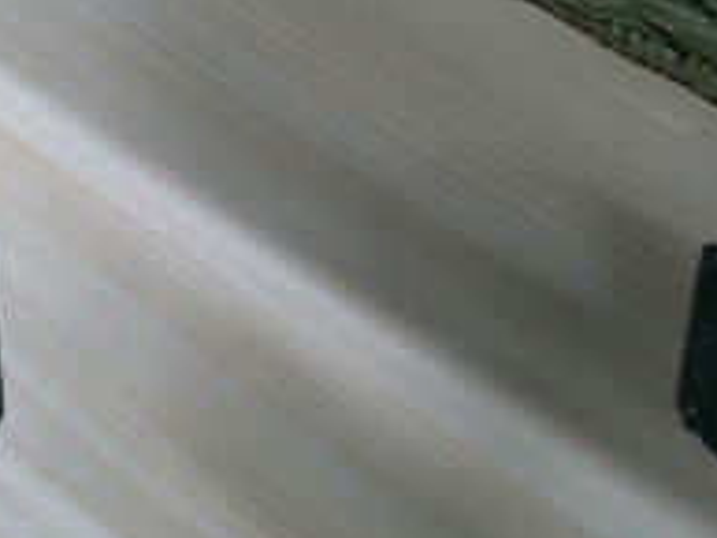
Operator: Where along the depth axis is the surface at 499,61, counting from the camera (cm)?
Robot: 14.3
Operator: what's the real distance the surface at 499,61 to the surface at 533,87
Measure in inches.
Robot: 0.3
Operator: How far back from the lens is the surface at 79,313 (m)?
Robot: 0.132
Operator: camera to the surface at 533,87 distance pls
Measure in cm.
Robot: 14.3
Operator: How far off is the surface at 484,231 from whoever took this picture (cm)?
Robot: 13.8
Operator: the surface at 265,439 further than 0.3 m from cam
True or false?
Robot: False
